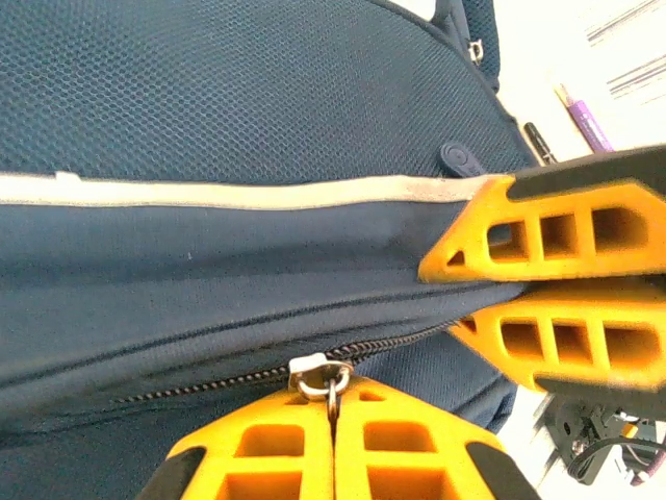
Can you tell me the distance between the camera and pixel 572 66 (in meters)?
0.440

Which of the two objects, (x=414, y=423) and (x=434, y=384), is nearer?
(x=414, y=423)

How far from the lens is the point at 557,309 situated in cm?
8.2

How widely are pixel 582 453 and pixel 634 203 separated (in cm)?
35.0

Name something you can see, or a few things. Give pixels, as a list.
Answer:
- thin dark pen [538,143]

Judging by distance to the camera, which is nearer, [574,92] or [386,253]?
[386,253]

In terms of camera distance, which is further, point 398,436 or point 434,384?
point 434,384

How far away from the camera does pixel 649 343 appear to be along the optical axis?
0.074 meters

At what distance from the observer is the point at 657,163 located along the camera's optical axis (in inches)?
2.67

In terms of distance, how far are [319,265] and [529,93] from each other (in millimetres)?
380

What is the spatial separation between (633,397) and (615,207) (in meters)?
0.036

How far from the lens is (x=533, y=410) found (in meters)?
0.317

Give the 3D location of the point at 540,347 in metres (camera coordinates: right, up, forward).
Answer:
(0.045, -0.021, 0.086)

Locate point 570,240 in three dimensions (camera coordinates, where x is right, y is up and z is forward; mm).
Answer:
(47, 2, 79)

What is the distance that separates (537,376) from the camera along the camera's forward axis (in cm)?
8.6

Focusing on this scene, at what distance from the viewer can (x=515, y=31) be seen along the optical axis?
39.5 cm

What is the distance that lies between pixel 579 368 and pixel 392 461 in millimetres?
45

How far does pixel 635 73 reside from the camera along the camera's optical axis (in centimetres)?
50.5
